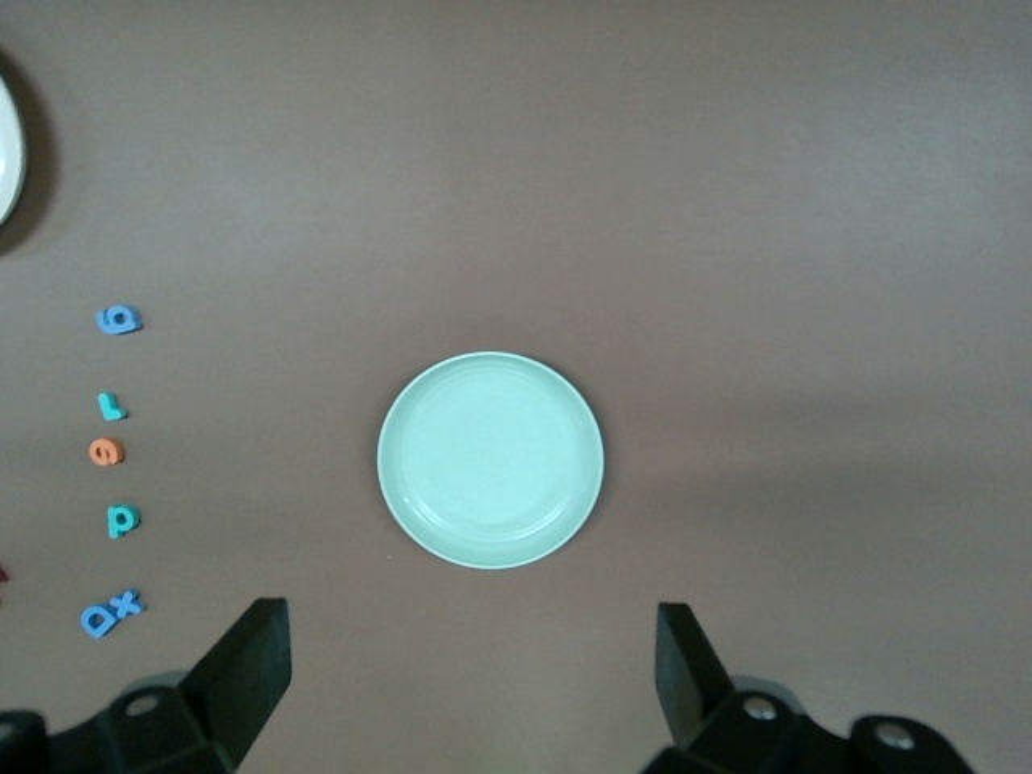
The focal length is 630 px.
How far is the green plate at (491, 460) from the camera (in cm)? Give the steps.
Physical size ≈ 19.9 cm
Edges: (378, 461), (603, 461)
Size in the image = 603 - 378 = 225 px
Depth = focal length * physical size / size in the image = 630 * 19.9 / 225 = 55.7 cm
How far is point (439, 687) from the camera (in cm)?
62.0
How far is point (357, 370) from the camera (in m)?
0.562
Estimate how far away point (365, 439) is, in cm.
57.4
